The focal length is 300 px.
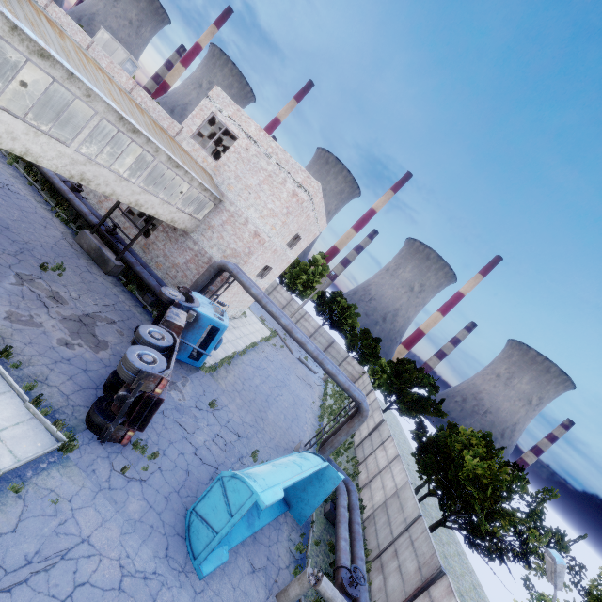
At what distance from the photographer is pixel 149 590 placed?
287 inches

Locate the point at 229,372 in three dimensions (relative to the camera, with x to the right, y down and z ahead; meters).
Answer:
(-4.56, 4.62, 19.31)

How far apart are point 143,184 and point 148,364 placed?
13.7 metres

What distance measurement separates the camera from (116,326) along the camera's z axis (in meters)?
14.1

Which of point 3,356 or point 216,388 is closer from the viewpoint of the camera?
point 3,356

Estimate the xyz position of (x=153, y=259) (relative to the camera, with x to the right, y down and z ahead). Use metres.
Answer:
(-9.83, -2.80, 20.11)

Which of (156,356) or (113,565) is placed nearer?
(113,565)

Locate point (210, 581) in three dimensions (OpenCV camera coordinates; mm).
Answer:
(-2568, 7943, 8516)

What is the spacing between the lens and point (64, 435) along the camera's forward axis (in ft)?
27.9

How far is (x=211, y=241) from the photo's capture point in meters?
19.6

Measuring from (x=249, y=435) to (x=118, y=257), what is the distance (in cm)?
1236

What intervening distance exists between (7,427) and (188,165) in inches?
503

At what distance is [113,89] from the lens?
1051 cm

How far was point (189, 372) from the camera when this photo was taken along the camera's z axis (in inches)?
622

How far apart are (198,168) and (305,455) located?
1590cm

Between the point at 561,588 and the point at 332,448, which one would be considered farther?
the point at 332,448

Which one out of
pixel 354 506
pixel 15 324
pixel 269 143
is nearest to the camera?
pixel 15 324

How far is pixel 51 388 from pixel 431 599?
15.1 metres

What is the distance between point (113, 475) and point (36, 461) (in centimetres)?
198

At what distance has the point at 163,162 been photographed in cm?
1345

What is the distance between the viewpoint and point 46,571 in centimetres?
621

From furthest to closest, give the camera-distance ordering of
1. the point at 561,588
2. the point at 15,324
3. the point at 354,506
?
the point at 354,506 > the point at 15,324 > the point at 561,588

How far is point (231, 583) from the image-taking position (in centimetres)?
895
